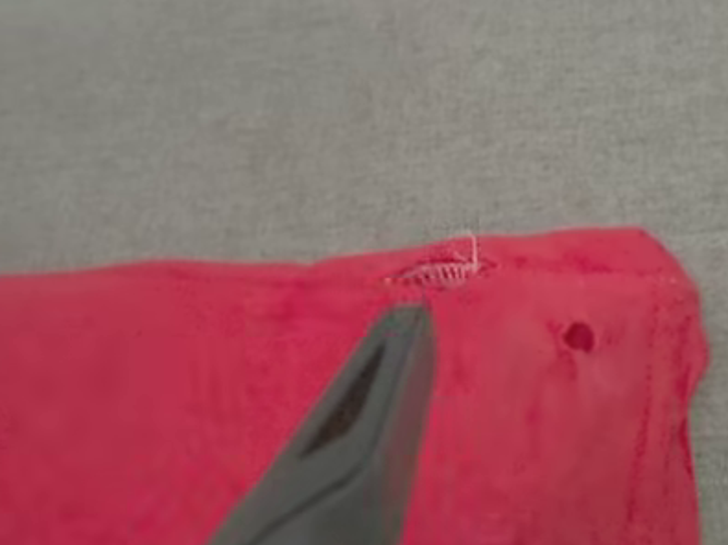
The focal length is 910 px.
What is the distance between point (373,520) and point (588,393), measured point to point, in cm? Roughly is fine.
11 cm
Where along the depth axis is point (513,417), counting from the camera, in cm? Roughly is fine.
19 cm
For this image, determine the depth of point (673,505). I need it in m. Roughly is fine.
0.18 m
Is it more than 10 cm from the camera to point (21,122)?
Yes
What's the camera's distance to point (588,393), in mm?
190 mm
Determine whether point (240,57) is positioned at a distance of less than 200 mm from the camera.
No
